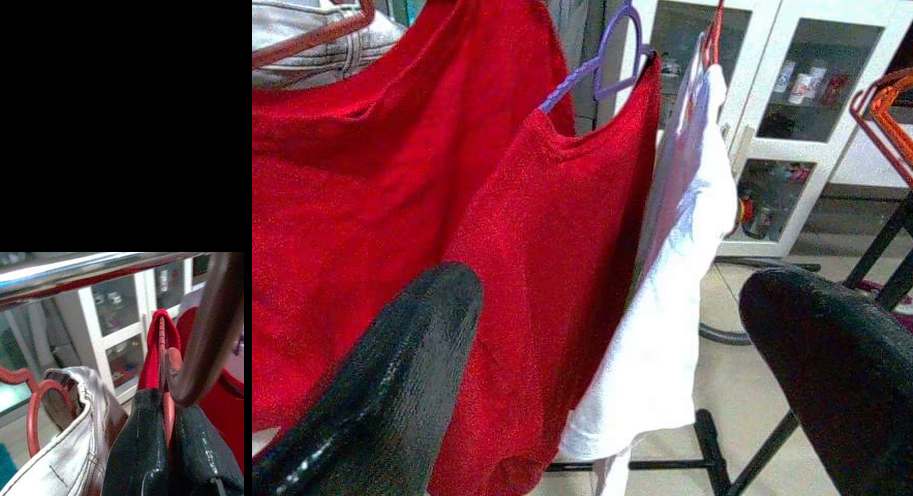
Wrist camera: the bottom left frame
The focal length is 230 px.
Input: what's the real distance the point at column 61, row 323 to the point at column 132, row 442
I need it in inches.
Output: 41.3 in
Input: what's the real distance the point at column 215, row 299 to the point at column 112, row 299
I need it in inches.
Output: 38.6 in
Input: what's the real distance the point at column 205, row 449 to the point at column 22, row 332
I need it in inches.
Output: 45.8 in
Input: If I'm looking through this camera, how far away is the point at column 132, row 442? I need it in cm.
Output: 6.2 cm
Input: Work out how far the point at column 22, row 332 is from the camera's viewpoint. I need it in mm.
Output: 1099 mm
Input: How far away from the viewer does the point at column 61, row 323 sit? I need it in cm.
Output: 104.5 cm
